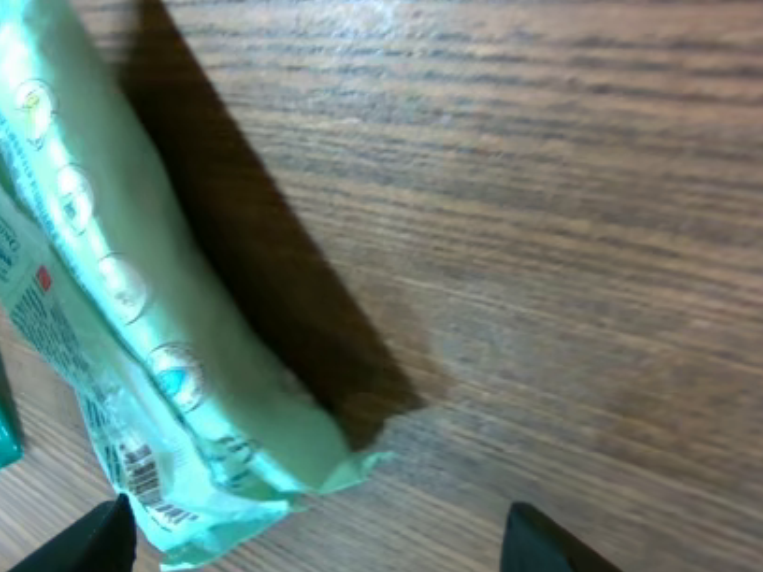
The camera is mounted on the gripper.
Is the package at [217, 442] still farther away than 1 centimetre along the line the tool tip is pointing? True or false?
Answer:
true
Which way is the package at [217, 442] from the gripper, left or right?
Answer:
left
